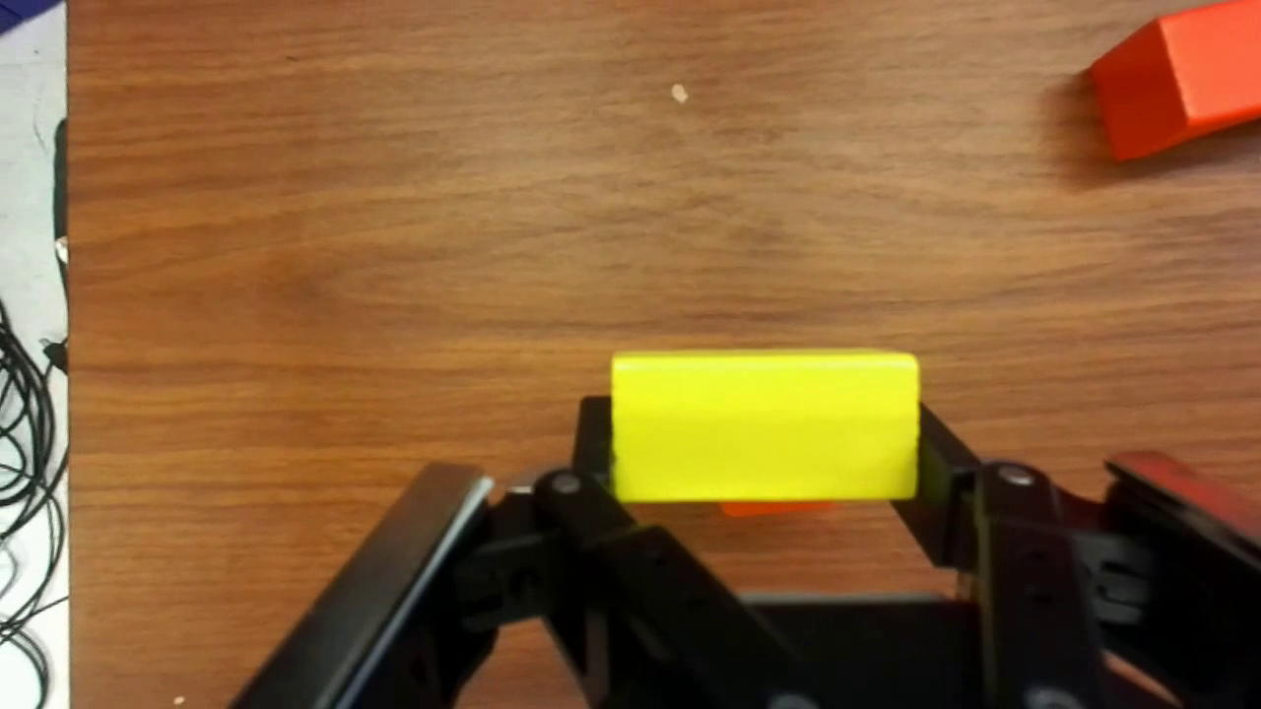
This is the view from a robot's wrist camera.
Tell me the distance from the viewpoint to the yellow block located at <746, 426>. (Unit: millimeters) Depth: 142 mm.
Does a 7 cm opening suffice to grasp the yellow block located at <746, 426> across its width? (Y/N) Y
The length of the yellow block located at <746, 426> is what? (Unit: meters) Probably 0.060 m.
